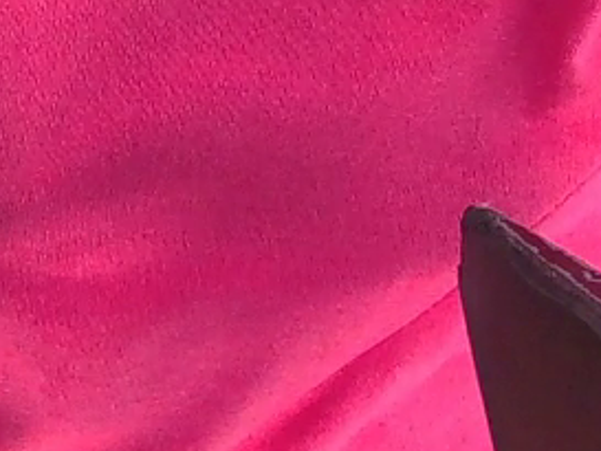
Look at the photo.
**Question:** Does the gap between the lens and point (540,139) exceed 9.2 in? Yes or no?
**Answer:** no

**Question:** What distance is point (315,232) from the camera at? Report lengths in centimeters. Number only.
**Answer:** 16.1

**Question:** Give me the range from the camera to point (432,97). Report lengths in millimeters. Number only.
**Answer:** 156

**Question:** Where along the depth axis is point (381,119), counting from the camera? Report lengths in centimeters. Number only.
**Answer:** 15.4

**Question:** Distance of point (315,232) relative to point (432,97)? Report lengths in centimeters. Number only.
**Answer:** 3.2

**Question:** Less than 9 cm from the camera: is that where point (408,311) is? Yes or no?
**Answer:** no

